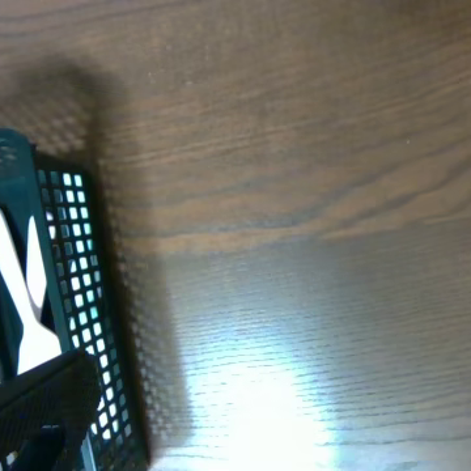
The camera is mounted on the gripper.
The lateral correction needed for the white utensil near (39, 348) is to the left.
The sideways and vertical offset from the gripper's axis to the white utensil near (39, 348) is 8 in left and 6 in down.
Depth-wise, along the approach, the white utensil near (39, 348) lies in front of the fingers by 8 in.
